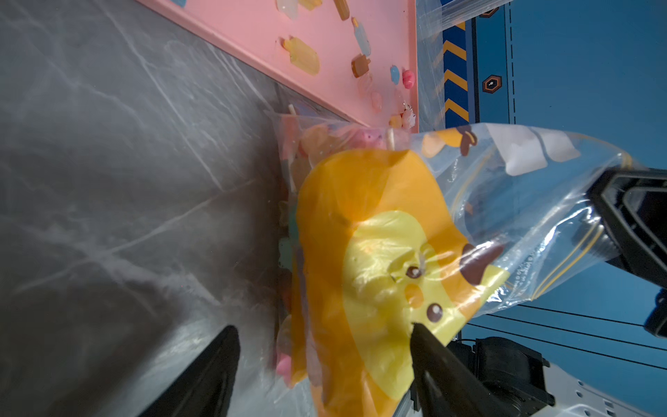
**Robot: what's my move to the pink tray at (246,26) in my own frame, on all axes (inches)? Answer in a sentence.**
It needs 1.7in left, 4.4in up and 3.7in forward.

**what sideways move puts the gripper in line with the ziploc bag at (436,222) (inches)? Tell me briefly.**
Best guess: 2.0in right.

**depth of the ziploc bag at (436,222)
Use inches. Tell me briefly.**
4.3in or so.

